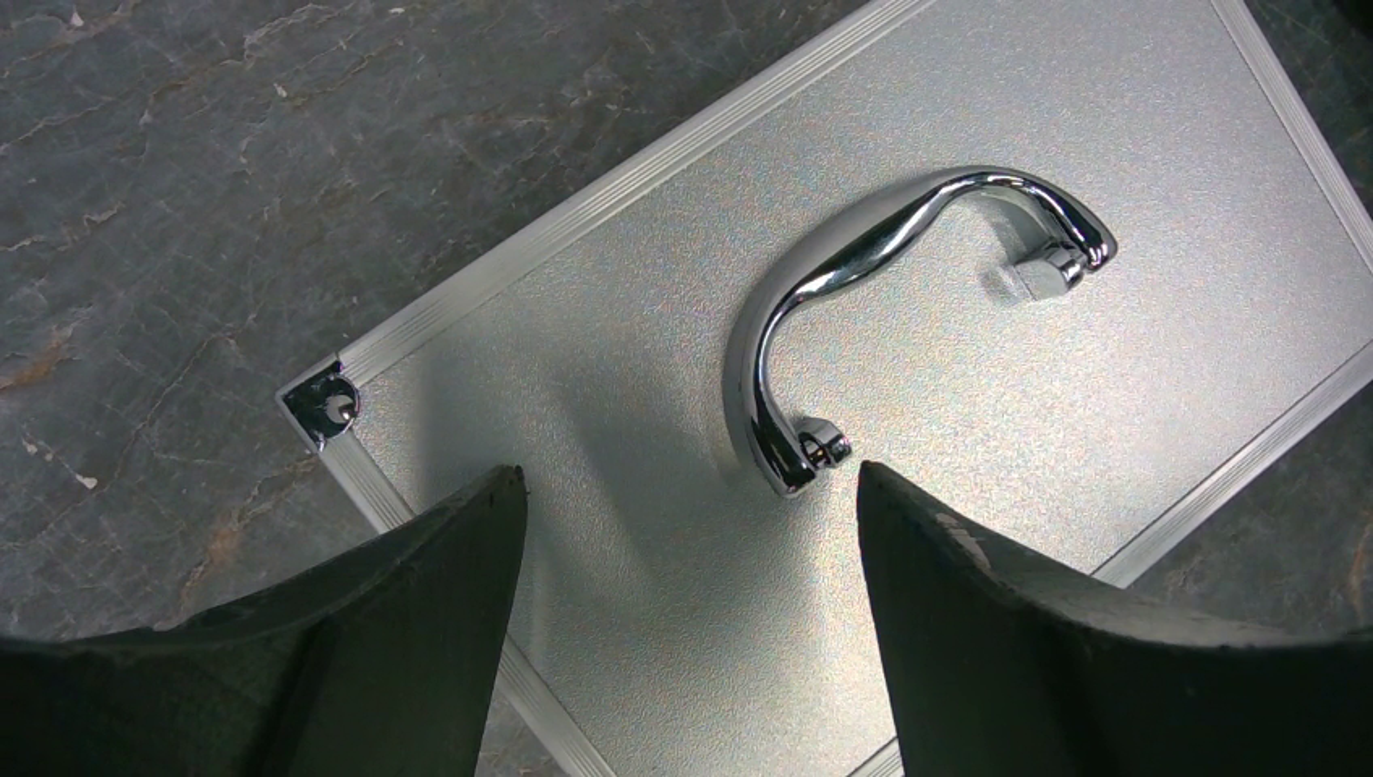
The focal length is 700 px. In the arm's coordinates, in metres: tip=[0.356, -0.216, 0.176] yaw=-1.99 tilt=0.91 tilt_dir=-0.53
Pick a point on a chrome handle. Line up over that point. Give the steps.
Chrome handle: at (803, 449)
Spot straight below the gripper: (683, 474)
Gap right in the picture ≈ 0.026 m
Gap up in the picture ≈ 0.005 m
Picture right, in the arm's axes = (cos(yaw), sin(yaw)) = (cos(-1.99), sin(-1.99)) = (-0.407, -0.913)
Picture up, in the arm's axes = (-sin(yaw), cos(yaw)) = (0.913, -0.407)
Move = gap right · picture right + gap up · picture up = 0.026 · (-0.407, -0.913) + 0.005 · (0.913, -0.407) = (-0.006, -0.026) m
New position = tip + move = (0.356, -0.216) + (-0.006, -0.026) = (0.350, -0.242) m
Distance to move = √((-0.006)² + (-0.026)²) = 0.027 m
Lined up before moving (within 0.02 m)? 0.027 ≥ 0.02, so no
